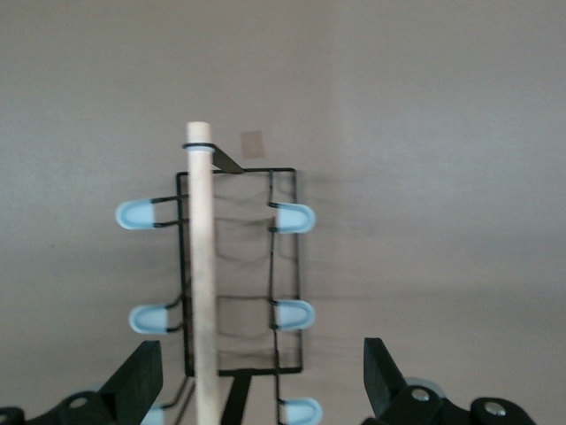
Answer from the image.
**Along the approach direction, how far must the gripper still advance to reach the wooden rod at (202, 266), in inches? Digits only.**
1.9

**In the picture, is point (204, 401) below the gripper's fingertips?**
yes

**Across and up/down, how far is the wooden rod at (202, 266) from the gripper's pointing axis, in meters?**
left by 0.041, then up by 0.028

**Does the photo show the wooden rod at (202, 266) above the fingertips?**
yes

